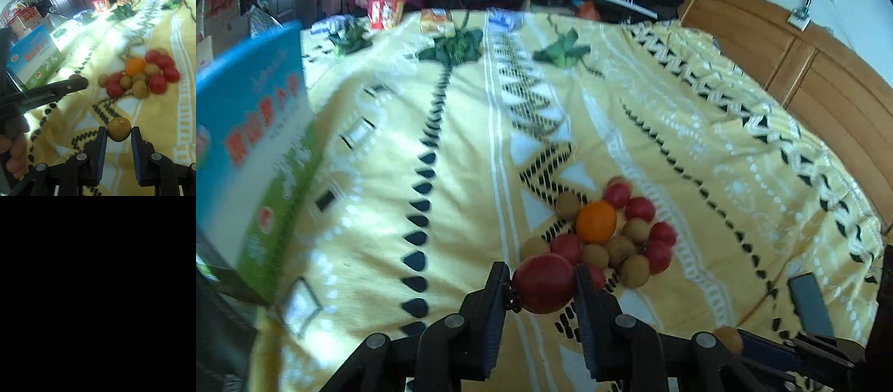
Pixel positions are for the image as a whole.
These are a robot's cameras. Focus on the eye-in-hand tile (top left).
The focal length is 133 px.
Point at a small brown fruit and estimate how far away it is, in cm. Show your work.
Location: (119, 129)
Endpoints: (110, 138), (128, 120)
Apparent size = sqrt((128 - 110)^2 + (138 - 120)^2) = 25 px
Actual size: about 2.3 cm
Distance from the camera = focal length * actual size / apparent size = 133 * 2.3 / 25 = 12.2 cm
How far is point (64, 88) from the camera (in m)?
0.157
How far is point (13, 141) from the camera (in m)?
0.122
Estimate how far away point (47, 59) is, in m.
0.357
